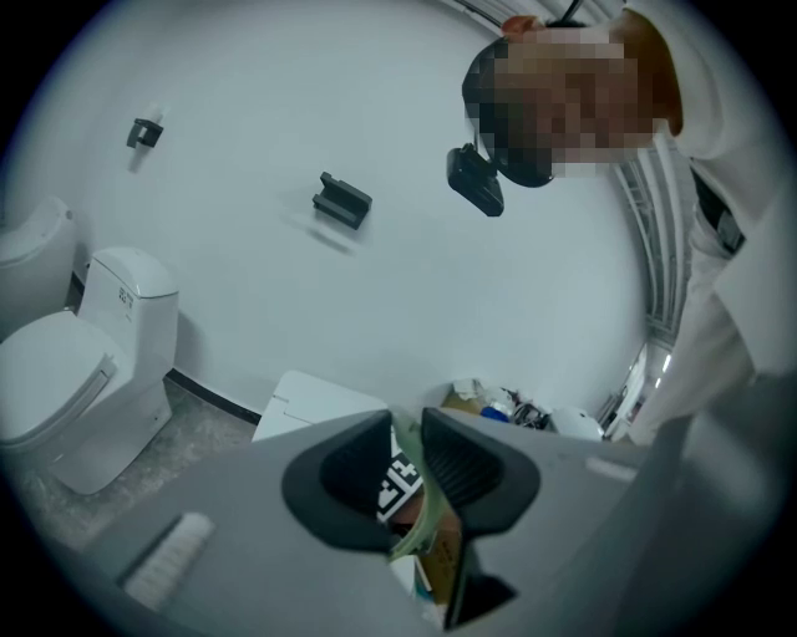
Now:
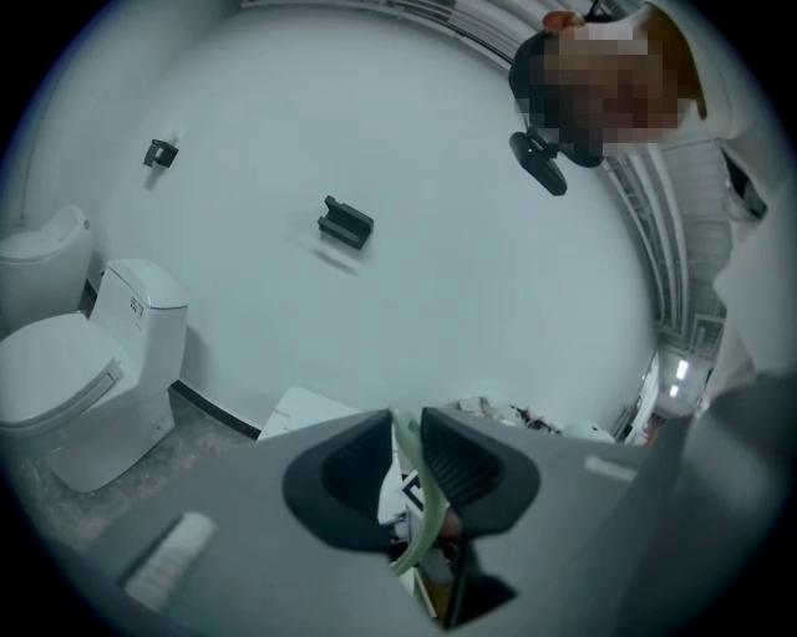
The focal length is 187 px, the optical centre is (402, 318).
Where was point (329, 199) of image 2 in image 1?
[325, 176]
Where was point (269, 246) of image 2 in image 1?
[261, 226]
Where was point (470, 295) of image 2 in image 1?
[467, 279]
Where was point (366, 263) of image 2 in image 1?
[363, 243]
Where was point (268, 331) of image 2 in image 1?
[262, 314]
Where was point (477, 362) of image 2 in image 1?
[471, 345]
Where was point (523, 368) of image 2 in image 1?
[515, 353]
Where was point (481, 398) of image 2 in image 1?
[474, 380]
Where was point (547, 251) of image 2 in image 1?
[546, 239]
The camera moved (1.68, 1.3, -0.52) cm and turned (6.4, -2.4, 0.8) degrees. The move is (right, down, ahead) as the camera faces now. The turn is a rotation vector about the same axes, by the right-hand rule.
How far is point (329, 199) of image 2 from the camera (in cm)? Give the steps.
Same point in image 1: (325, 176)
Lens distortion: too large to triangulate
Depth ≈ 51.7 cm
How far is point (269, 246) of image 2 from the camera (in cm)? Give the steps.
Same point in image 1: (261, 226)
Lens distortion: too large to triangulate
Depth ≈ 59.0 cm
